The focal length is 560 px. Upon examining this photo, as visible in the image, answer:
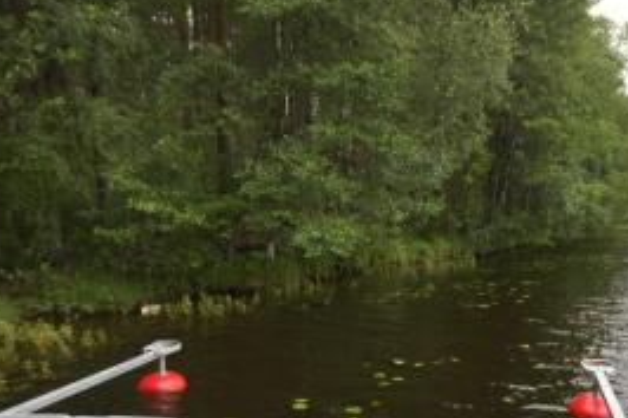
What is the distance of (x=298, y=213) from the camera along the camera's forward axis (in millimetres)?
17543

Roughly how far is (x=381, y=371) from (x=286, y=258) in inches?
367

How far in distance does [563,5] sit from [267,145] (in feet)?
63.8

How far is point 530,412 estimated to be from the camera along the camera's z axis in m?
8.02

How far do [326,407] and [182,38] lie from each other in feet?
54.6

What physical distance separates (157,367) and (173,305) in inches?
196

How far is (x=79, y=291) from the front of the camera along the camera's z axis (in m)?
15.9

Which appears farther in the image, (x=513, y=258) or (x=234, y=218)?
(x=513, y=258)

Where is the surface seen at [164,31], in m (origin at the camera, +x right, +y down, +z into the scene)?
(-4.73, -5.77, 20.46)

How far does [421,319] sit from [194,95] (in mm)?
9446

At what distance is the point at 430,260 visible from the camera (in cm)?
2399

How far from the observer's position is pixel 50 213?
54.5ft

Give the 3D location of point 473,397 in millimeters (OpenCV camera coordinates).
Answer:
(2696, 3179, 8727)

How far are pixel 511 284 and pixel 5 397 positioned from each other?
16.3m

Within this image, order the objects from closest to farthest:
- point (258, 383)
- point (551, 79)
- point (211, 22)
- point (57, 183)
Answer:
point (258, 383) → point (57, 183) → point (211, 22) → point (551, 79)

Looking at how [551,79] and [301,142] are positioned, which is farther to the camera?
[551,79]

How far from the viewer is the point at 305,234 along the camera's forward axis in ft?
55.2

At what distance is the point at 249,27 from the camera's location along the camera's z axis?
62.1 feet

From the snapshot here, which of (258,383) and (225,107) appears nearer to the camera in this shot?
(258,383)

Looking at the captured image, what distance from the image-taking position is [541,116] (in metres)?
28.5

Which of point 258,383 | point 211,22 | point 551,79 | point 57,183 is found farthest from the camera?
point 551,79

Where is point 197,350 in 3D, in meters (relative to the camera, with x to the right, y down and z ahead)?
(-2.39, 3.10, 12.23)

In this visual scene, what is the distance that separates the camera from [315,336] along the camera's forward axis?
13121mm
